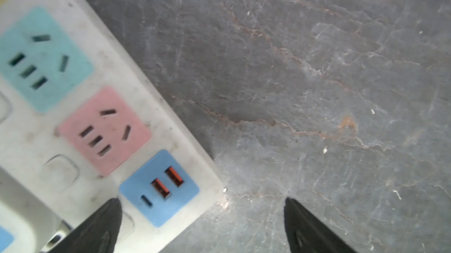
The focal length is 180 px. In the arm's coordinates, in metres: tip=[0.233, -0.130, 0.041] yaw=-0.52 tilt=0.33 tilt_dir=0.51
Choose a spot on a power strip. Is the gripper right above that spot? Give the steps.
Power strip: at (61, 109)
Where the gripper would land: (197, 189)
Error right in the image ≈ -0.069 m
Error up in the image ≈ 0.049 m
Image right, in the arm's axes = (cos(yaw), sin(yaw)) = (cos(-0.52), sin(-0.52)) = (0.868, -0.497)
Image up, in the arm's axes = (-sin(yaw), cos(yaw)) = (0.497, 0.868)
Move = error right × image right + error up × image up = -0.069 × (0.868, -0.497) + 0.049 × (0.497, 0.868) = (-0.036, 0.077) m
Target = tip + move = (0.233, -0.130) + (-0.036, 0.077) = (0.197, -0.053) m
Length of the move = √((-0.036)² + 0.077²) = 0.085 m
Lined up (within 0.02 m)? 0.085 ≥ 0.02, so no
